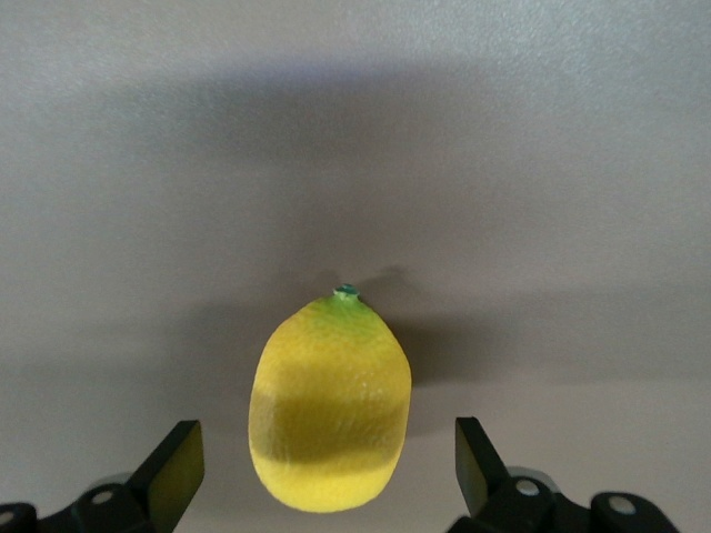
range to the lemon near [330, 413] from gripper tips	2.7 cm
